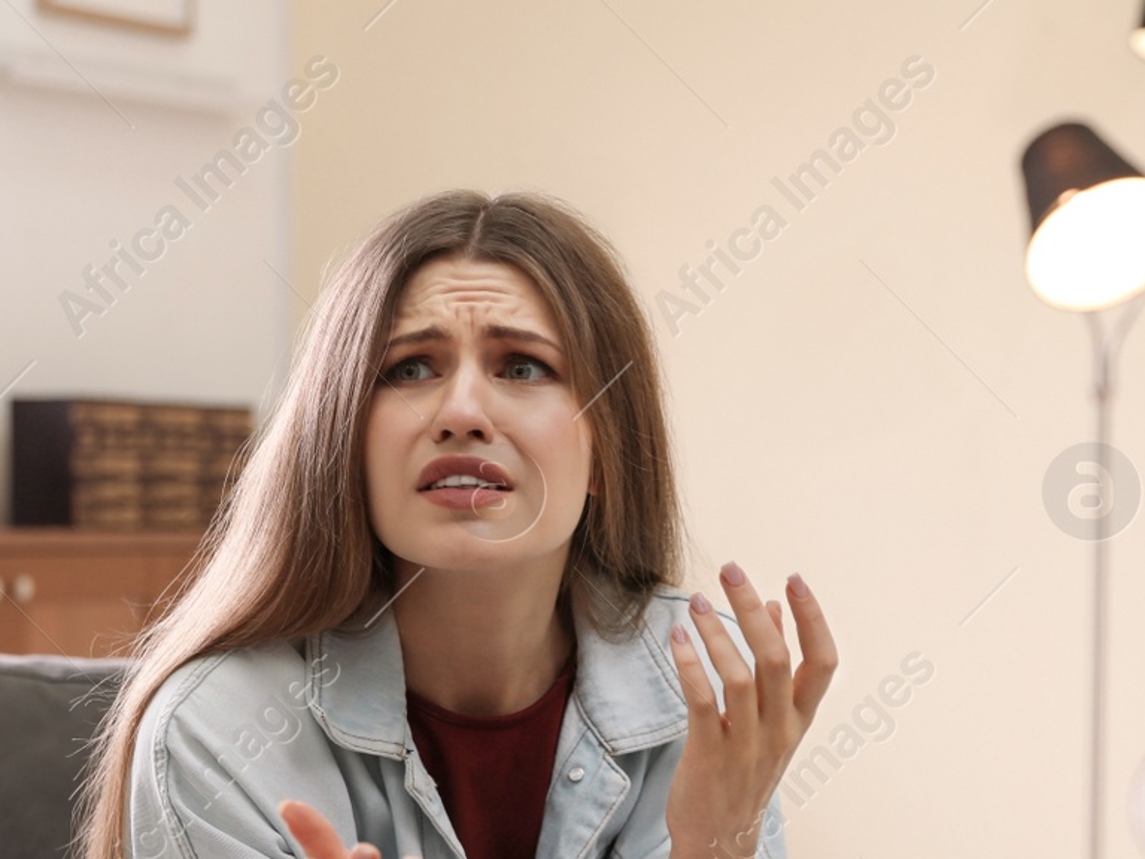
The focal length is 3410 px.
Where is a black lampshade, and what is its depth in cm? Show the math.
Position in the image: (1096, 221)
Endpoints: (1045, 130), (1135, 294)
Apparent span = sqrt((1135 - 1045)**2 + (294 - 130)**2) = 187 px
Physical span ~ 20.1 cm
Distance from the camera = focal length * physical span / apparent span = 3410 * 20.1 / 187 = 366.5 cm
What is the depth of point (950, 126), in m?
4.15
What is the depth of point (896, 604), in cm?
428.0
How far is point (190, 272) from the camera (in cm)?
447.6
